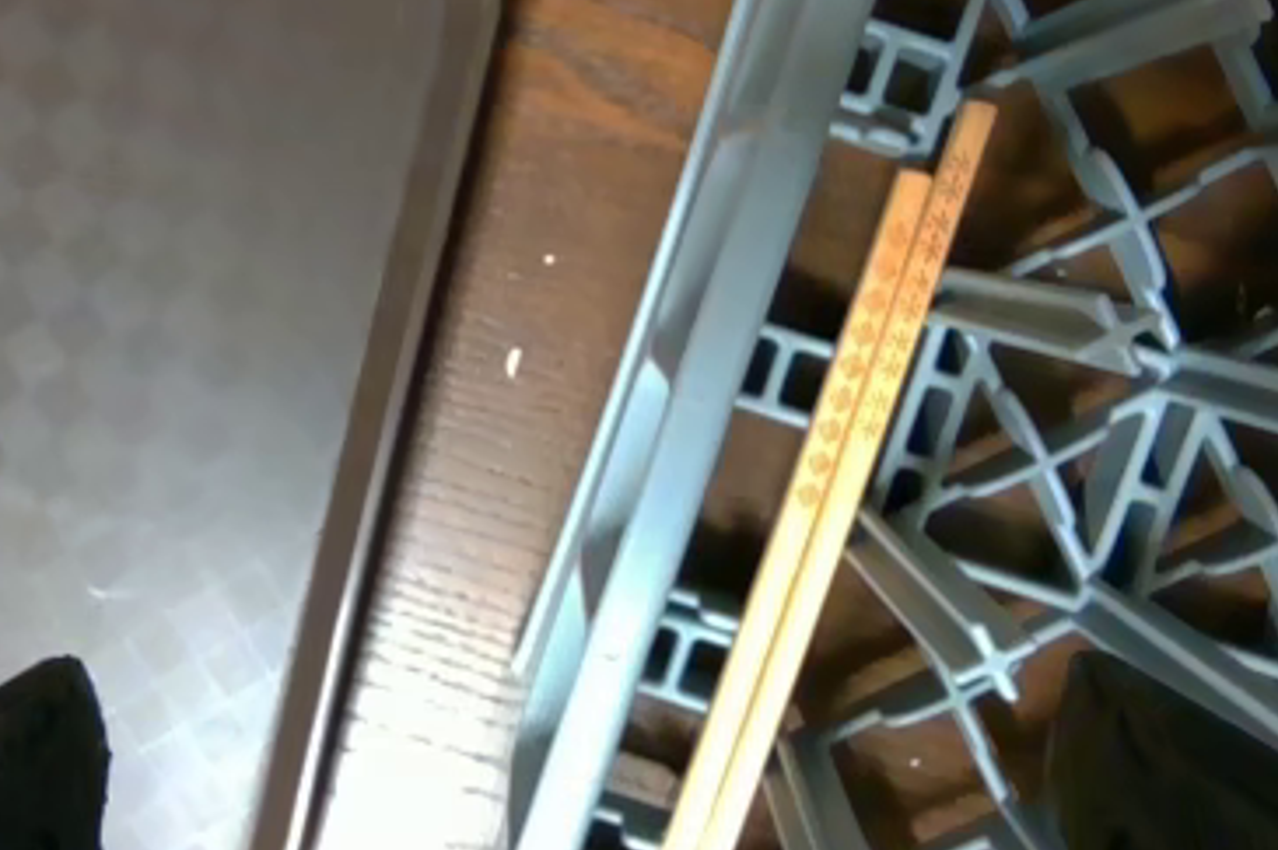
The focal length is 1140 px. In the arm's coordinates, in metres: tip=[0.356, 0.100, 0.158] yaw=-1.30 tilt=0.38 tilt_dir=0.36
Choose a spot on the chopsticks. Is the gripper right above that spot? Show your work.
Chopsticks: pixel (849, 470)
Spot straight below the gripper: (577, 493)
Error right in the image ≈ 0.056 m
Error up in the image ≈ 0.001 m
Image right, in the arm's axes = (cos(yaw), sin(yaw)) = (cos(-1.30), sin(-1.30)) = (0.267, -0.964)
Image up, in the arm's axes = (-sin(yaw), cos(yaw)) = (0.964, 0.267)
Move = error right * image right + error up * image up = 0.056 * (0.267, -0.964) + 0.001 * (0.964, 0.267) = (0.016, -0.054) m
Target = tip + move = (0.356, 0.100) + (0.016, -0.054) = (0.372, 0.046) m
Distance to move = sqrt(0.016^2 + (-0.054)^2) = 0.056 m
Lined up (within 0.02 m)? 0.056 >= 0.02, so no
